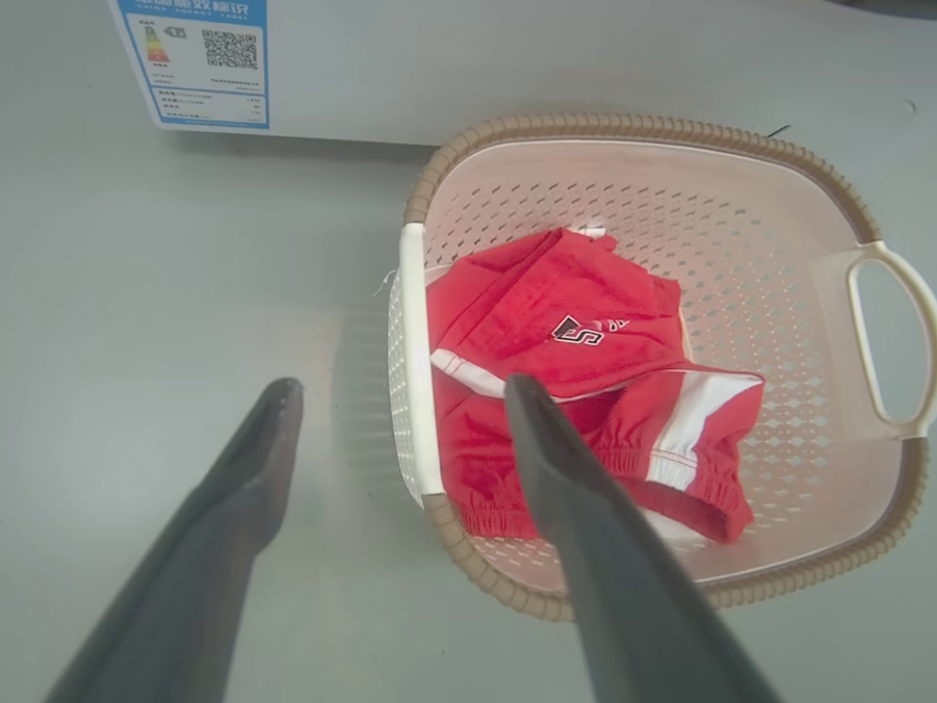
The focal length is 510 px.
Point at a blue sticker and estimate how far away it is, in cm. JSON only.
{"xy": [193, 27], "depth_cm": 25.2}
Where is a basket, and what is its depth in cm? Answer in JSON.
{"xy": [726, 209], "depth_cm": 34.5}
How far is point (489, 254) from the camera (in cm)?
36.6
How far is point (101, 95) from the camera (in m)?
0.357
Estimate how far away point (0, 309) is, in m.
0.322
